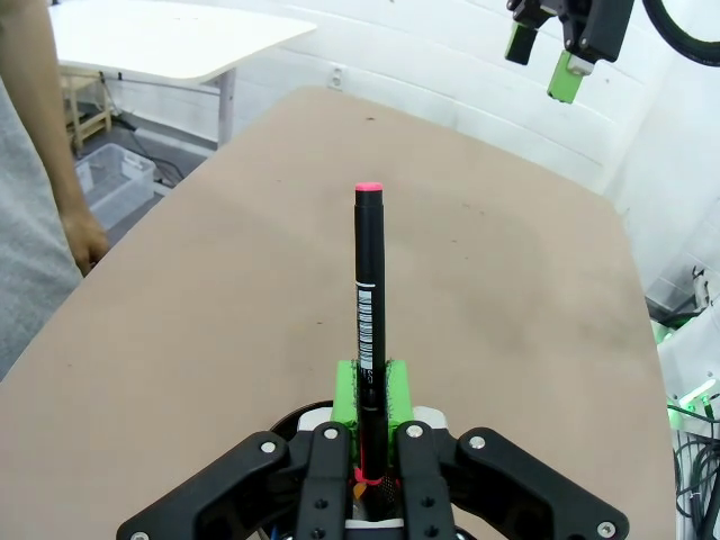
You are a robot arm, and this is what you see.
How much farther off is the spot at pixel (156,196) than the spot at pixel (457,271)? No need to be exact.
126 cm.
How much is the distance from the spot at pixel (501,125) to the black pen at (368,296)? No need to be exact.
155 cm.
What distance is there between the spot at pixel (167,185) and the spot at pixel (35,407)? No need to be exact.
170 cm.
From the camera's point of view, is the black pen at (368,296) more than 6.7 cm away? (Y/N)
Y.
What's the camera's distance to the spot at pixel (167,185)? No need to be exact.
170 cm.
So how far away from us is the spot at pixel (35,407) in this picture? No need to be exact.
22 cm.
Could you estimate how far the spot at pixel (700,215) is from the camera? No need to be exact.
134 cm.
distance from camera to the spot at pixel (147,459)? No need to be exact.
22 cm.
